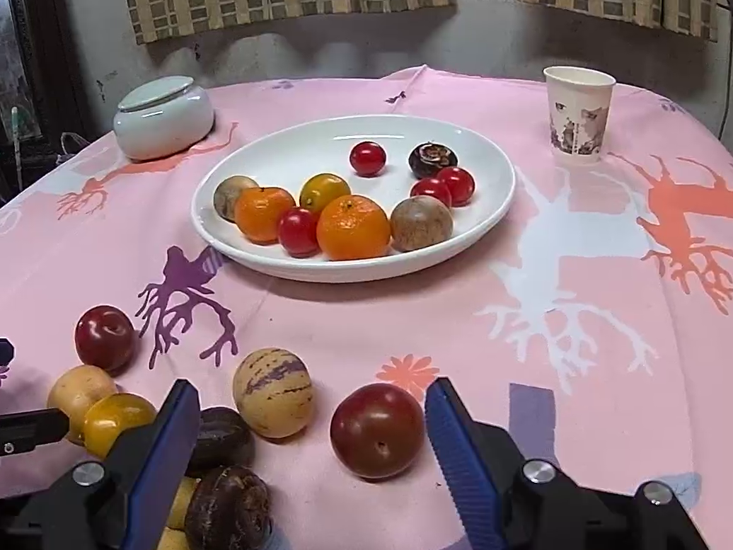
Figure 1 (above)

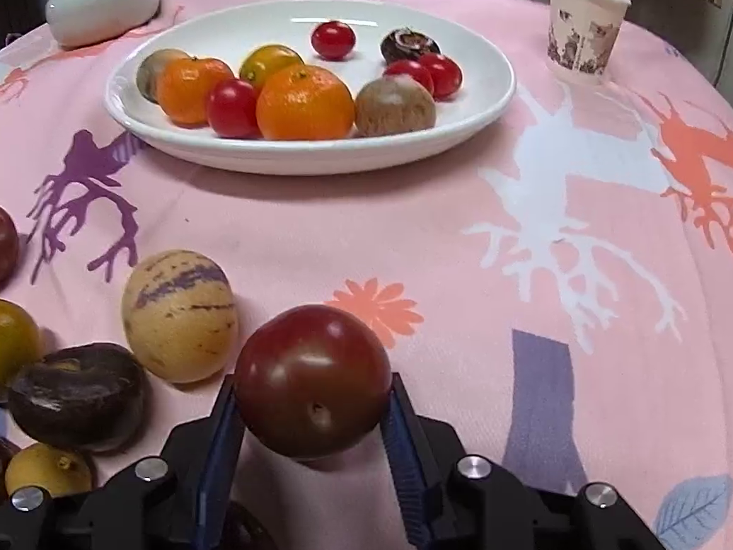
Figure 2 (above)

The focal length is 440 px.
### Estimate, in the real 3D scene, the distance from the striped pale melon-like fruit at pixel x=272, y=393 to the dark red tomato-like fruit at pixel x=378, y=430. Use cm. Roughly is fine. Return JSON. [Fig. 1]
{"value_cm": 5}

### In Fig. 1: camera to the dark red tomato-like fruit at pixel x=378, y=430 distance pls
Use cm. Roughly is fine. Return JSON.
{"value_cm": 16}

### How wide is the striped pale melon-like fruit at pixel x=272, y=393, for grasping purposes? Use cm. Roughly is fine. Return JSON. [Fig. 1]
{"value_cm": 4}

